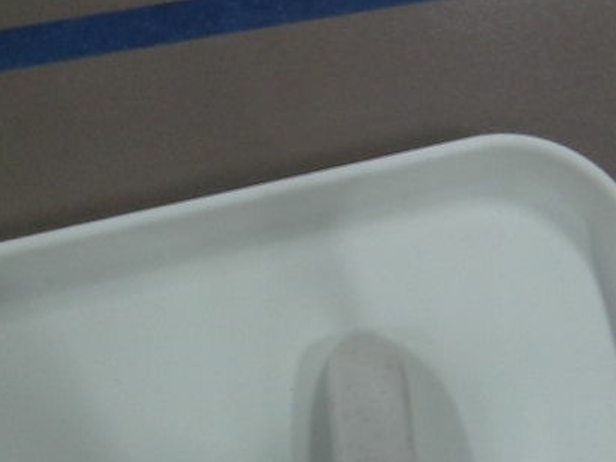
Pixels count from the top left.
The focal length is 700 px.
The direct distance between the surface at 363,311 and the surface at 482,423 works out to 4 centimeters.
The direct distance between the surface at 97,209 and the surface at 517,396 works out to 11 centimeters.
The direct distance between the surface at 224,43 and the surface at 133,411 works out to 9 centimeters.
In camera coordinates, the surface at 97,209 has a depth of 17 centimeters.
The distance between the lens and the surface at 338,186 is 16 centimeters.
